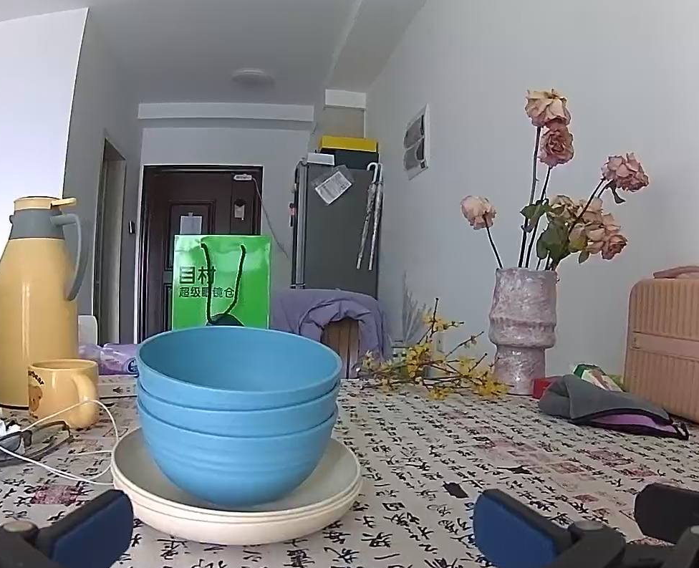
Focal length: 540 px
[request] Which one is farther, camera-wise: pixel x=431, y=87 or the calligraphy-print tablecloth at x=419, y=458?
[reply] pixel x=431, y=87
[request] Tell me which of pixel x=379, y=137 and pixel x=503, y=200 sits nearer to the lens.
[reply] pixel x=503, y=200
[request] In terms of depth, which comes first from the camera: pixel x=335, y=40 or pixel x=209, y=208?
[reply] pixel x=335, y=40
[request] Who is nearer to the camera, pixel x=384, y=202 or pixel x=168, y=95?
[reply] pixel x=384, y=202
